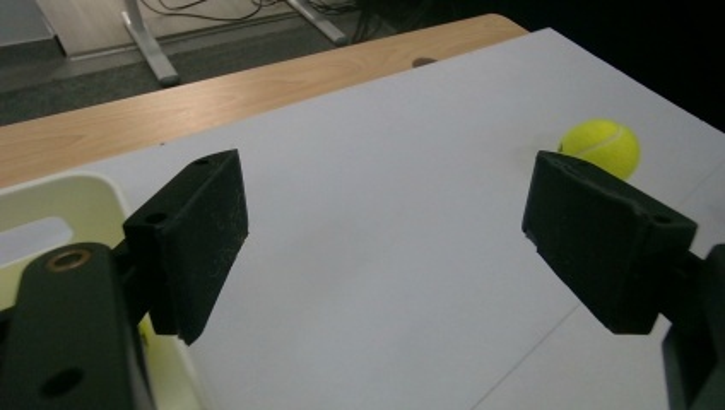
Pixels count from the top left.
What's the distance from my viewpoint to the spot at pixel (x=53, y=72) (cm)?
139.5 cm
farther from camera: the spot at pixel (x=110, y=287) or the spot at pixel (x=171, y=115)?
the spot at pixel (x=171, y=115)
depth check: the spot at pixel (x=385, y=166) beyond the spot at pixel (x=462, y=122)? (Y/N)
N
